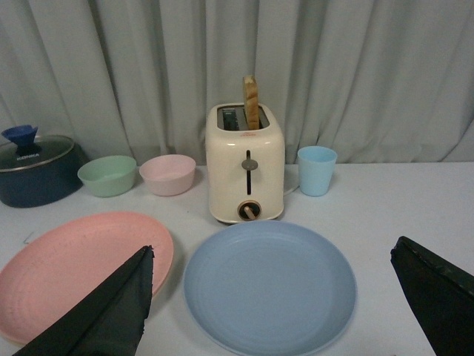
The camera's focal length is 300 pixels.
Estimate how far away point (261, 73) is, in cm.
59.3
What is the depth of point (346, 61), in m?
0.584
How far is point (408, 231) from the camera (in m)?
0.513
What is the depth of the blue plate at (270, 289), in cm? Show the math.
Real size ≈ 22.2 cm
Opposite edges: (184, 288), (355, 288)
Size in pixels = 355 - 184 = 171 px
Distance from the camera = focal length * real size / size in pixels = 300 * 22.2 / 171 = 38.9 cm
